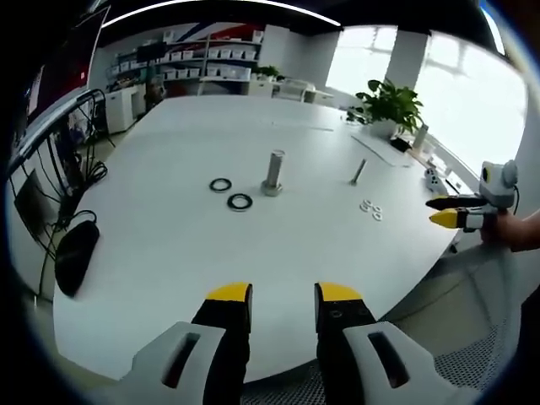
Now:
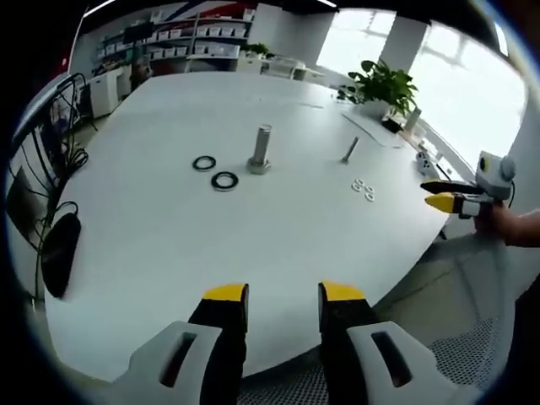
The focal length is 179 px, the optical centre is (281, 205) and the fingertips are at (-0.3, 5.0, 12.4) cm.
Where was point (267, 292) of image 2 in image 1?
[273, 300]
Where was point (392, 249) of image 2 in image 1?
[401, 263]
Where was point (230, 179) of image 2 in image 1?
[245, 200]
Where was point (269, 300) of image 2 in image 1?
[274, 307]
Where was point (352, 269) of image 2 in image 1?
[359, 283]
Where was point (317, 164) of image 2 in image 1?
[328, 186]
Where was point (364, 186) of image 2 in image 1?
[372, 206]
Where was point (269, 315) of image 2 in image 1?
[271, 318]
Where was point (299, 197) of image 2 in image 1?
[310, 218]
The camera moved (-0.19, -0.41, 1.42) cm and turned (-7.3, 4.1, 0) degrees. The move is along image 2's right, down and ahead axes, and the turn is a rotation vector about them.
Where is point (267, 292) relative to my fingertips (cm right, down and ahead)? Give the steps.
Match in image 1: (273, 300)
Lens distortion: too large to triangulate
Depth ~ 15.3 cm
Right of the camera ~ -1.3 cm
Down from the camera ~ 8.1 cm
From the fingertips = (right, down, depth) - fingertips = (-1.3, 8.1, 15.3) - (-0.3, 5.0, 12.4) = (-1.0, 3.1, 2.9) cm
Between the fingers? no
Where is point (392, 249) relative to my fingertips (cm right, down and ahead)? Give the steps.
Match in image 1: (401, 263)
Lens distortion: too large to triangulate
Depth ~ 22.6 cm
Right of the camera ~ 16.8 cm
Down from the camera ~ 6.6 cm
From the fingertips = (right, down, depth) - fingertips = (16.8, 6.6, 22.6) - (-0.3, 5.0, 12.4) = (17.1, 1.6, 10.2) cm
Between the fingers? no
